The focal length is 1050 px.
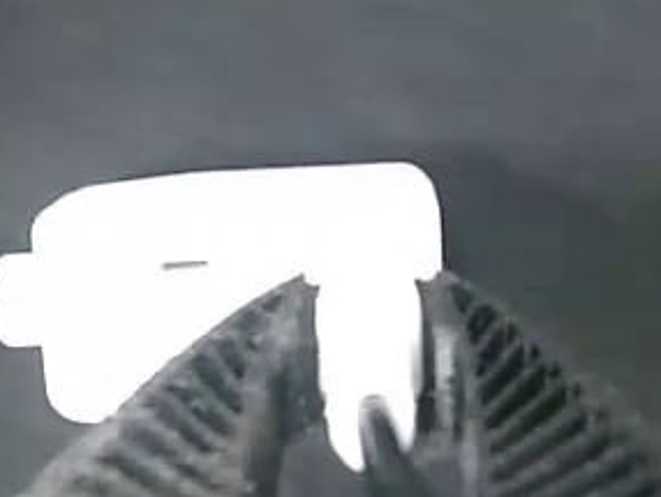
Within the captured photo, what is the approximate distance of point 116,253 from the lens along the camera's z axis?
0.137 m

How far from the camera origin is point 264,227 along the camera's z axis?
135 mm

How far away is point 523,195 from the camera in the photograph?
0.140m

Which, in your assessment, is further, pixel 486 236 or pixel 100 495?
pixel 486 236

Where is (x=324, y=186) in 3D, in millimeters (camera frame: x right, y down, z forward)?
(-1, -8, 135)

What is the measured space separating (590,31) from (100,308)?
7.2cm

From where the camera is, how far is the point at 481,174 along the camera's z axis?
0.140m

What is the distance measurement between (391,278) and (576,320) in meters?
0.031

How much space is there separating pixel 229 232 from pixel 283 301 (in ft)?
0.046

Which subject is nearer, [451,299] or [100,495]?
[100,495]

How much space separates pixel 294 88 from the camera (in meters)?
0.140

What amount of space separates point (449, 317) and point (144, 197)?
1.69 inches

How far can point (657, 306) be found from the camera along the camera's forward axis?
0.142m

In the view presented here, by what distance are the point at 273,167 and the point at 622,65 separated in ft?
0.160

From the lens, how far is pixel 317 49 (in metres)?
0.138

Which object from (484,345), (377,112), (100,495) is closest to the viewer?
(100,495)

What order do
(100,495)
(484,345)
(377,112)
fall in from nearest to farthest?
(100,495), (484,345), (377,112)

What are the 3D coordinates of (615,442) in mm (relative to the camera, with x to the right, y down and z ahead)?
(27, 18, 98)

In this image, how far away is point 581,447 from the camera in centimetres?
9.8

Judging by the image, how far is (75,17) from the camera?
0.141 m

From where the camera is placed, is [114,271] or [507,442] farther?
[114,271]

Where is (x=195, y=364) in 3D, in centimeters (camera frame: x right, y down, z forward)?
(-1.4, 1.2, 11.4)
